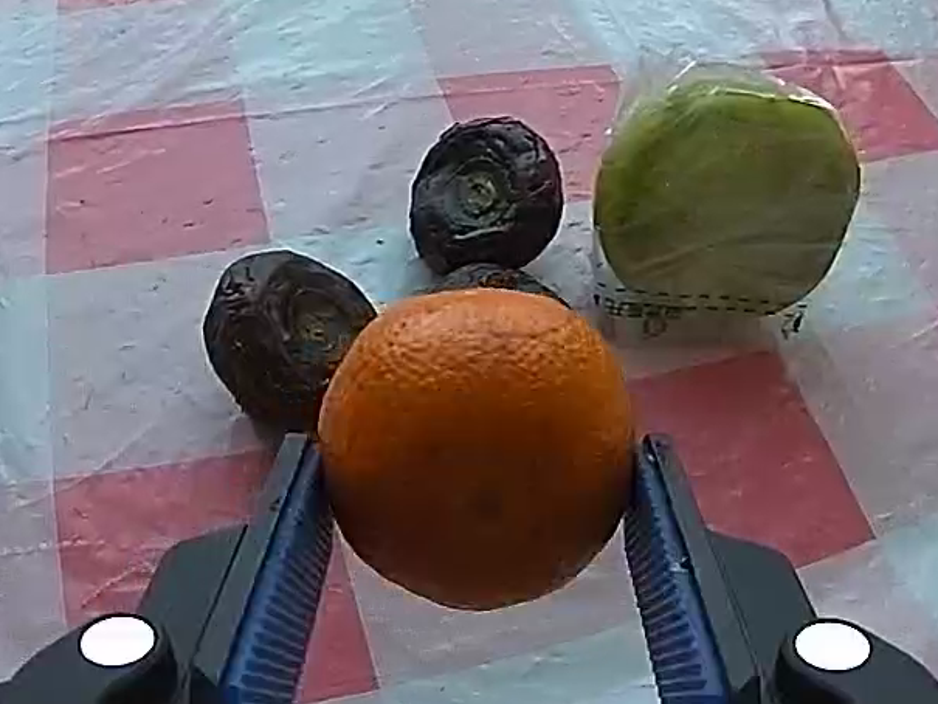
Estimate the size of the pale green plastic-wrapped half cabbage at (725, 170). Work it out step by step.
Actual size ~ 6.0 cm
Endpoints: (723, 320), (728, 62)
Size in the image = sqrt((728 - 723)**2 + (320 - 62)**2) = 258 px
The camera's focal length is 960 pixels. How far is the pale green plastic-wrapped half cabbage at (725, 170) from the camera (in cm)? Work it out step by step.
Distance = focal length * actual size / size in the image = 960 * 6.0 / 258 = 22.3 cm
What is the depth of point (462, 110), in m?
0.273
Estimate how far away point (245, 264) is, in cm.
18.8
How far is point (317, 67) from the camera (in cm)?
27.8
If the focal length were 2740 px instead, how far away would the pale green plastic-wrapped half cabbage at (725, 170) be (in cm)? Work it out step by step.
Distance = focal length * actual size / size in the image = 2740 * 6.0 / 258 = 63.7 cm
